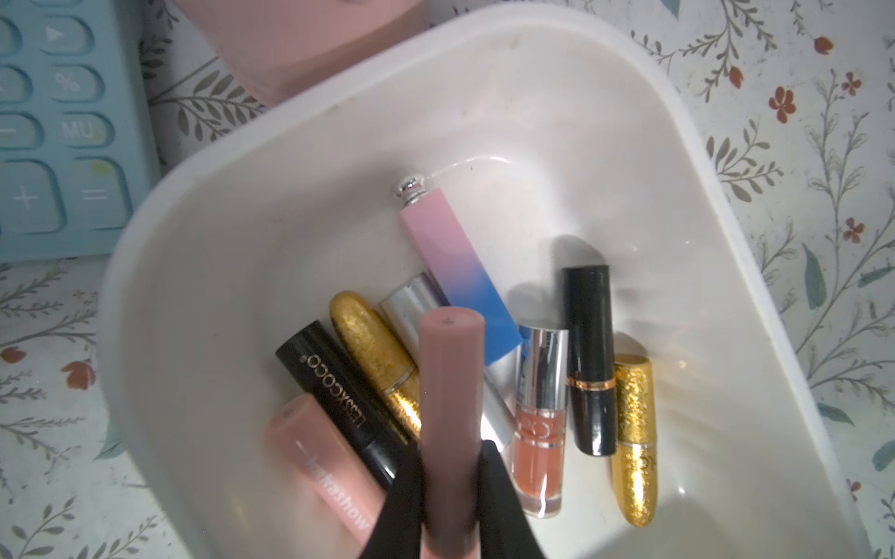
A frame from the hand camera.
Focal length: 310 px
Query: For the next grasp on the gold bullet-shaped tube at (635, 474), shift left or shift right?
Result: Right
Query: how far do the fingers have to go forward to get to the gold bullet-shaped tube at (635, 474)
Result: Approx. 0.024 m
